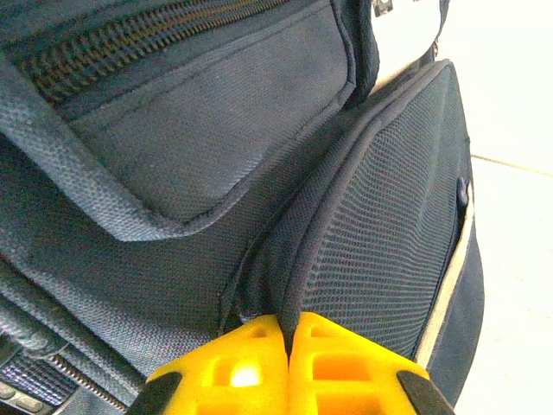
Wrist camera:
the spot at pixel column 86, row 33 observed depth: 7.0 cm.
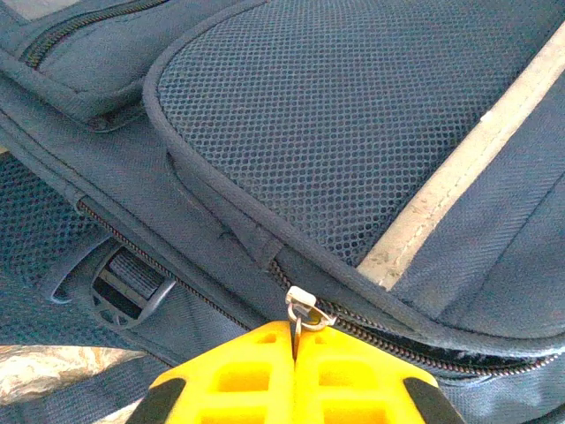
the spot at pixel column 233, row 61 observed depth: 12.5 cm.
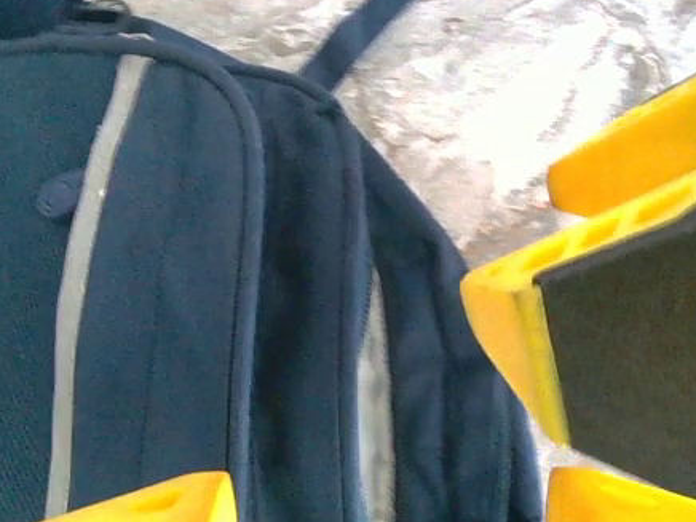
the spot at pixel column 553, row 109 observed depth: 39.1 cm.
